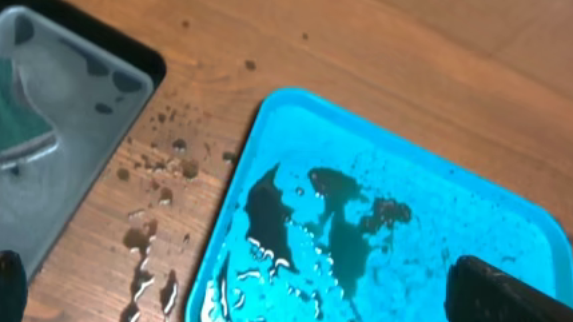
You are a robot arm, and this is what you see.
Is the green sponge seen at (23, 138) still farther away than 10 cm along the line the tool tip is pointing? Return JSON. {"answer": true}
